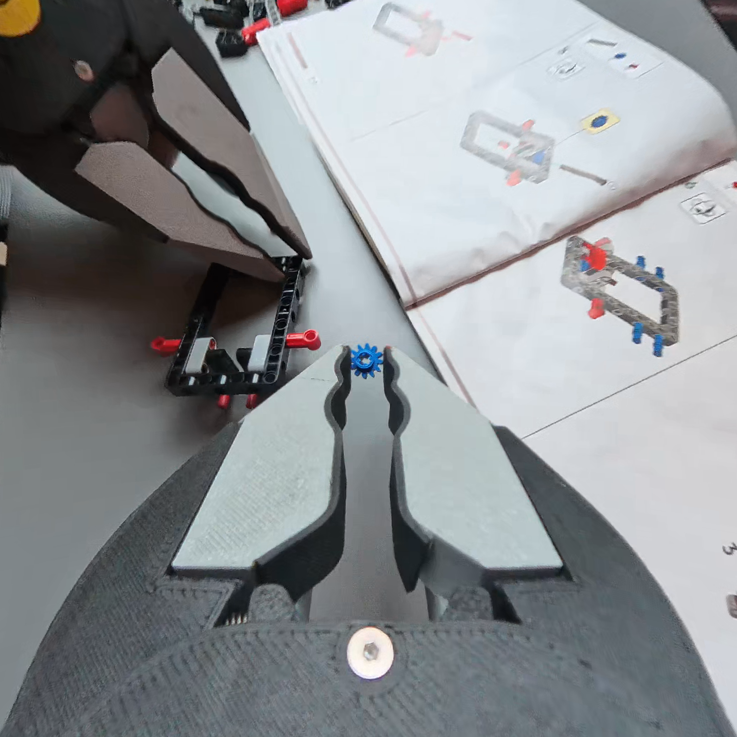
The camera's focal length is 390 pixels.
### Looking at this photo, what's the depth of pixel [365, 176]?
Maybe 23.9cm.

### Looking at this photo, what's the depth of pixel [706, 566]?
Maybe 14.5cm.

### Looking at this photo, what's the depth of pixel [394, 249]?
Maybe 20.7cm.

